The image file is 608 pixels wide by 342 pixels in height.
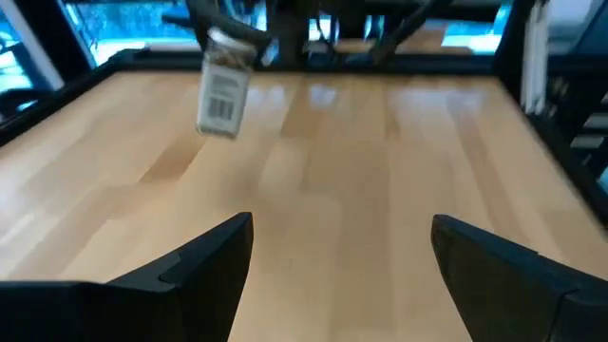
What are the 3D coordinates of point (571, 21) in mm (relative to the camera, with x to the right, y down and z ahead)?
(1936, -1119, 2232)

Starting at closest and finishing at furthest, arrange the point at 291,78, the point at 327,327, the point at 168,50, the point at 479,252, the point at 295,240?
the point at 479,252
the point at 327,327
the point at 295,240
the point at 291,78
the point at 168,50

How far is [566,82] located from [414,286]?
1.593 feet

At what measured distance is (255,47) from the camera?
27.2 cm

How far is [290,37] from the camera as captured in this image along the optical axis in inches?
21.03

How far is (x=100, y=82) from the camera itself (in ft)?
1.909

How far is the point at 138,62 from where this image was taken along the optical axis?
2.000 ft

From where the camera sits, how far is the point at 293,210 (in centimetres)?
31.2

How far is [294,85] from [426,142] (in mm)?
246

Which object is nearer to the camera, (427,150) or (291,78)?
(427,150)

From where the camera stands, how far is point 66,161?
393mm

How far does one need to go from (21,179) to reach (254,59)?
0.332 meters

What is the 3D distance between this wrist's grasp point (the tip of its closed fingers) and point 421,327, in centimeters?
16.0

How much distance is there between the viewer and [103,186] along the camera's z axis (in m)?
0.353

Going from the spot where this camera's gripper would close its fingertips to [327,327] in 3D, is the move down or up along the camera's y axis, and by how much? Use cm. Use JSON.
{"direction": "down", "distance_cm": 9.2}

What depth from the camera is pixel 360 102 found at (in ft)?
1.554

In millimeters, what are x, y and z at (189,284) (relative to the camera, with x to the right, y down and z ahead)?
(-24, 23, 63)

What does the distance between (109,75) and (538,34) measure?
736mm

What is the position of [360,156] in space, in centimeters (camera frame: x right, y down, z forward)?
(6.5, -2.2, 37.4)

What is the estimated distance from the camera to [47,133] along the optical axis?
449mm

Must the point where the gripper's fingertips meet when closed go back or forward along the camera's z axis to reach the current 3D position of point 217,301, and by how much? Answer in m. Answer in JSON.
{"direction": "back", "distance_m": 0.033}

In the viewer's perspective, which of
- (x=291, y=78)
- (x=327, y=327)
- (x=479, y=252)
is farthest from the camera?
(x=291, y=78)

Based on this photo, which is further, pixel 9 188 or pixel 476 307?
pixel 9 188

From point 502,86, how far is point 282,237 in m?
0.441

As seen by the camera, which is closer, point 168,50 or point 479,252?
point 479,252

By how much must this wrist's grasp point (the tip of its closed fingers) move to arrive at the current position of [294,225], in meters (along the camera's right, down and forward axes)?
(-0.022, 0.030, 0.187)

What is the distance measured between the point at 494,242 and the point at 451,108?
41.7cm
